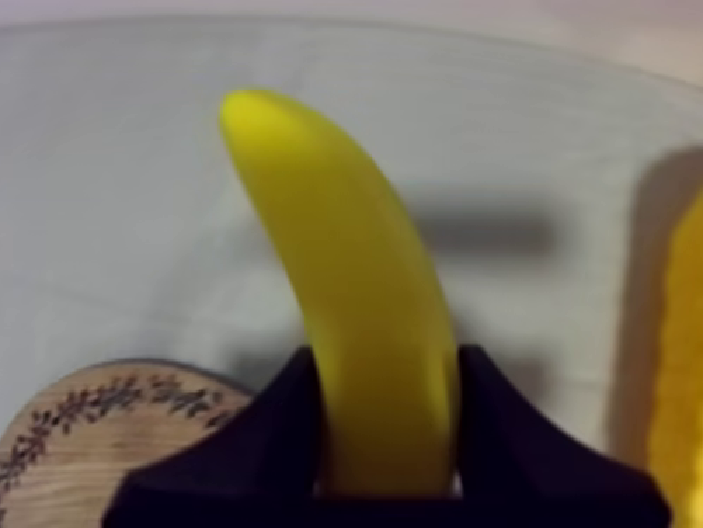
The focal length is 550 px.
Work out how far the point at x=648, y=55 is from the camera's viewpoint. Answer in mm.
Looks like 305 mm.
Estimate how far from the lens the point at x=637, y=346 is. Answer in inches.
Around 10.8 in.
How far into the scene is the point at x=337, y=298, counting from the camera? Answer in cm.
The depth is 11.2 cm.
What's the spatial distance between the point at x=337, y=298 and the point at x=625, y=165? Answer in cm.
Straight line: 26.1 cm.
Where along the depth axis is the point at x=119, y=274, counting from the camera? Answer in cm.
Its depth is about 32.7 cm.
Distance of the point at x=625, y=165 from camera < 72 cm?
yes
